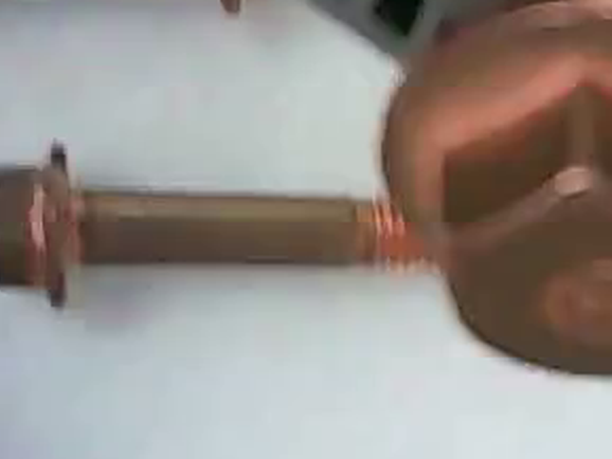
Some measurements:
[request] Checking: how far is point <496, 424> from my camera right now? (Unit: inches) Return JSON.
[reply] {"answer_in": 10.6}
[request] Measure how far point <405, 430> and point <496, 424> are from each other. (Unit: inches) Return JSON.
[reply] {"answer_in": 1.0}
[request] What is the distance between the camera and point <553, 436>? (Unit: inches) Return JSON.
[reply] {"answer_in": 10.5}
